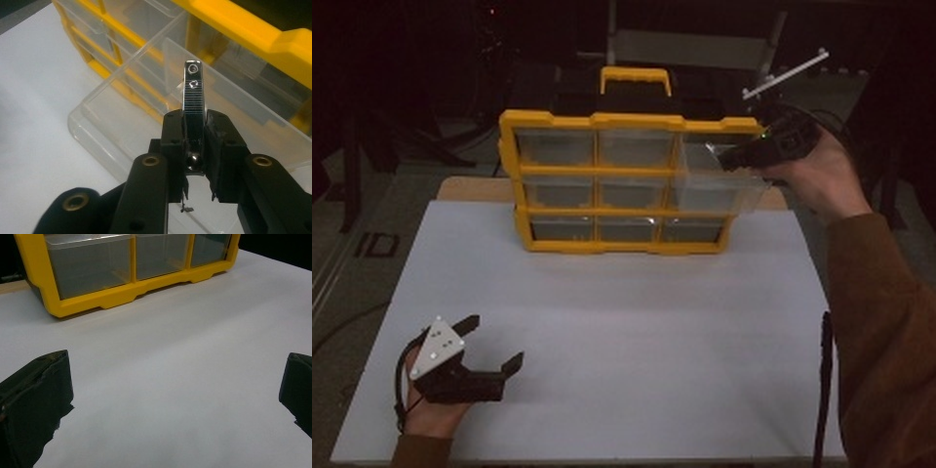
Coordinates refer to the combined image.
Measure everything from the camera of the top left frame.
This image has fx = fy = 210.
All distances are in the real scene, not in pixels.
From the spot at pixel <59, 99> to the spot at pixel <25, 217> it is 22.2 centimetres.
Relative to the camera, the spot at pixel <27, 54> sits at a depth of 50.5 centimetres.
The camera sees the spot at pixel <27, 93> at a depth of 46.6 centimetres.
